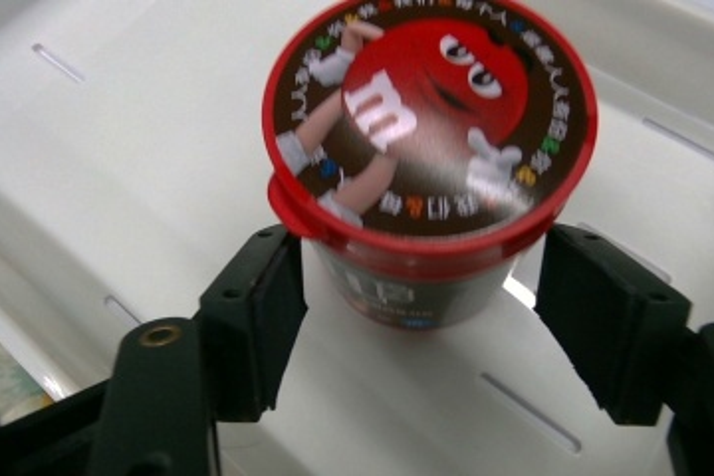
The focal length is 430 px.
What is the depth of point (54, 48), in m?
0.186
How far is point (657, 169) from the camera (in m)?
0.157
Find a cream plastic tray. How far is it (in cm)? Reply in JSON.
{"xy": [118, 169], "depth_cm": 16.5}
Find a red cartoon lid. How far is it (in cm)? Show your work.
Position in the image: (429, 114)
Endpoints: (264, 119), (594, 119)
Size in the image = 594 − 264 = 330 px
Actual size ≈ 6.6 cm
Distance from the camera = focal length × actual size / size in the image = 430 × 6.6 / 330 = 8.6 cm
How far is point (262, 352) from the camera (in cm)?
7.3
